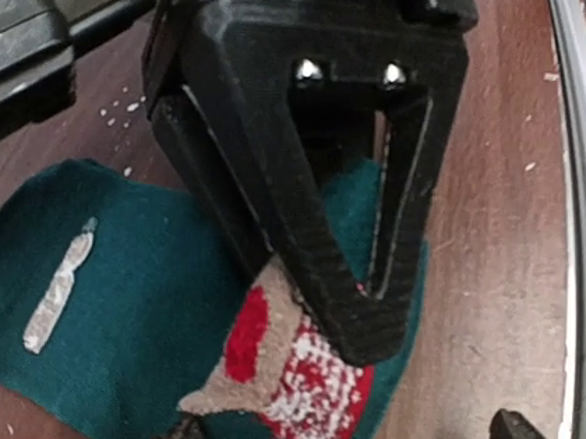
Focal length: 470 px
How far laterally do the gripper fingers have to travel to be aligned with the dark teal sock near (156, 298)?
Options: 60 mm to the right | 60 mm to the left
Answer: 60 mm to the left
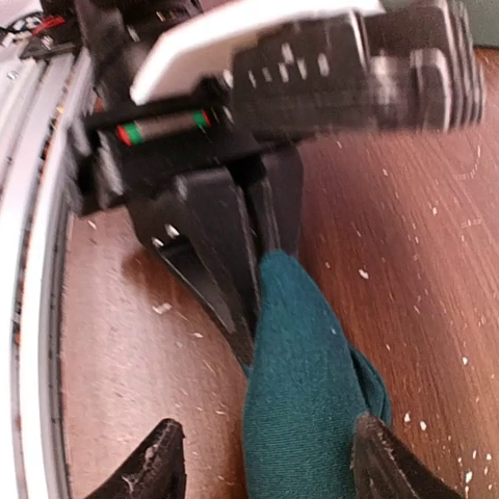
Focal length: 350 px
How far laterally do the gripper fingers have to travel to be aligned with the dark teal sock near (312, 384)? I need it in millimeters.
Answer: 13 mm to the right
